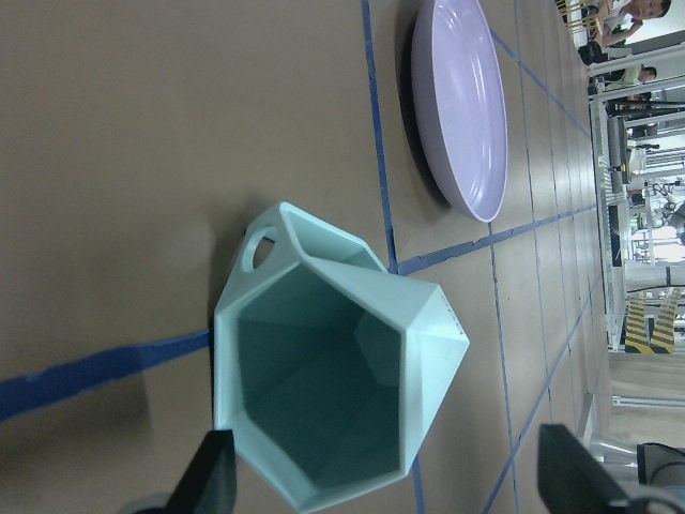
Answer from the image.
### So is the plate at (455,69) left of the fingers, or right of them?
Pretty sure it's right.

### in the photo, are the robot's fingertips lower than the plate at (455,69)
Yes.

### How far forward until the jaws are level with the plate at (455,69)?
About 30.3 cm, forward only.

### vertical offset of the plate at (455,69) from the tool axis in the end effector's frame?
Shift 19.3 cm up.

